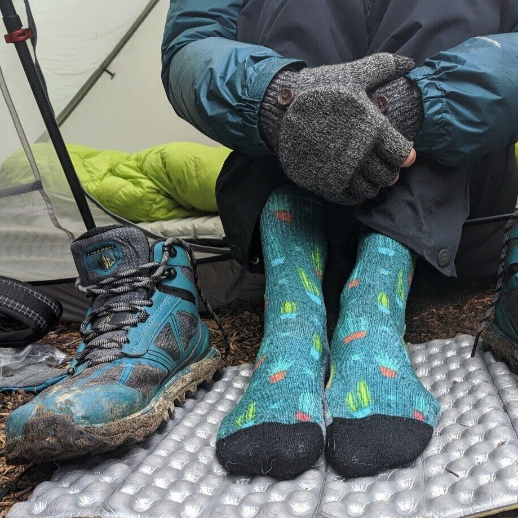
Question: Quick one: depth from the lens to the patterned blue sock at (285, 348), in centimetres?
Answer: 72.4cm

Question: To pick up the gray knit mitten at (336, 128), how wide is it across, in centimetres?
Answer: 13.1cm

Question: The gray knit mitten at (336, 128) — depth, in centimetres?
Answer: 70.2cm

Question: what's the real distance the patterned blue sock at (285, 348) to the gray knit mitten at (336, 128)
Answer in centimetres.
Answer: 21.0cm

